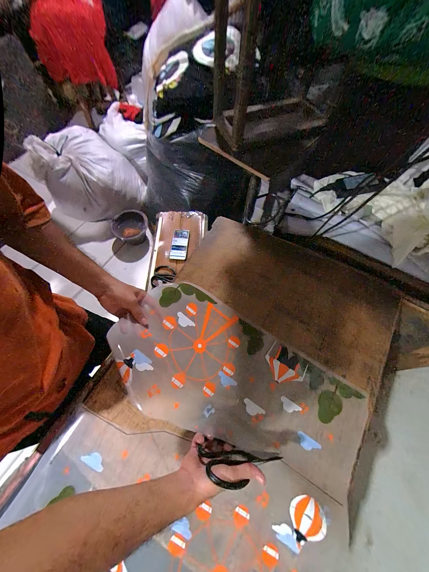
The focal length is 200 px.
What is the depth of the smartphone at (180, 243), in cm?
87.6
